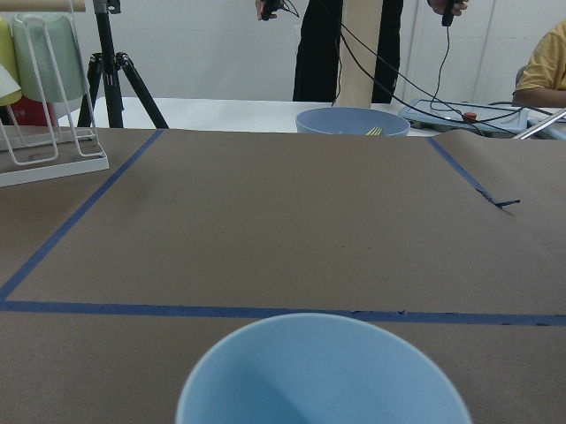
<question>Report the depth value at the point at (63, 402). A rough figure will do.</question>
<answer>Around 21 centimeters.</answer>
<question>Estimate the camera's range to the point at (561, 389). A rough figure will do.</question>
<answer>Around 22 centimeters.</answer>
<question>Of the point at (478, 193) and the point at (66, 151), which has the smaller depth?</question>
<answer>The point at (478, 193).</answer>
